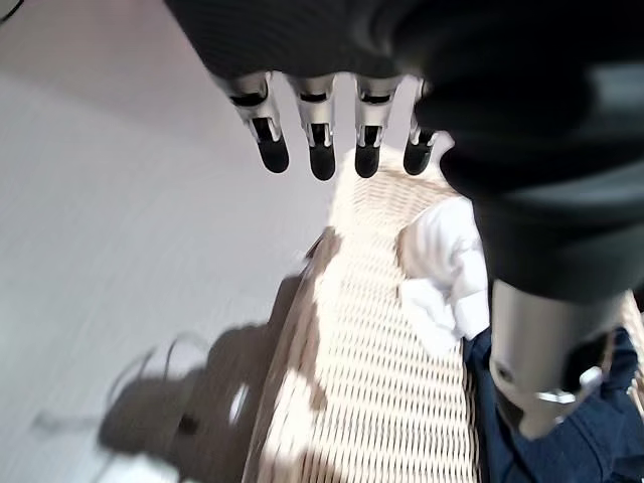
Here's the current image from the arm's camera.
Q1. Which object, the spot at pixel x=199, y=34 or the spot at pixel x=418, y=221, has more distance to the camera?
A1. the spot at pixel x=418, y=221

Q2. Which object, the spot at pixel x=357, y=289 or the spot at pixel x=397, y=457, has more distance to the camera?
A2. the spot at pixel x=357, y=289

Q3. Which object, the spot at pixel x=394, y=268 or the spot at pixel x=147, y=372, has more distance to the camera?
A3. the spot at pixel x=394, y=268

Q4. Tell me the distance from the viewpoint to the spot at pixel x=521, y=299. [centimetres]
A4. about 6.7 cm

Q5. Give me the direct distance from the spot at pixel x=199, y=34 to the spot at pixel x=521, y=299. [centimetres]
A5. about 9.0 cm

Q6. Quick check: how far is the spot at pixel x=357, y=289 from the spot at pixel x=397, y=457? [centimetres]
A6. about 13.6 cm

